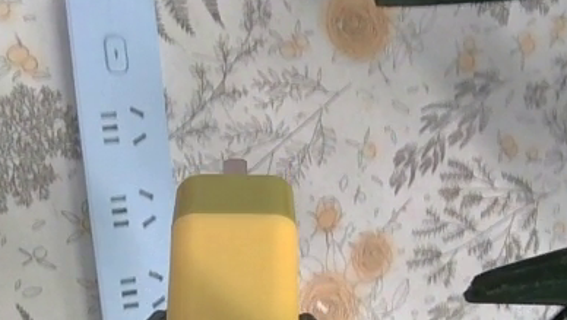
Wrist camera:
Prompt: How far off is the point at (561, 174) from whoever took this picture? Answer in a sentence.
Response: It's 435 mm away.

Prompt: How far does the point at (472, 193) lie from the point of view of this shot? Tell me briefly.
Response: Depth: 411 mm.

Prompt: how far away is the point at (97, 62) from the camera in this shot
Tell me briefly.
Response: Looks like 315 mm.

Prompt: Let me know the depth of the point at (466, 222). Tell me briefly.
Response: Around 408 mm.

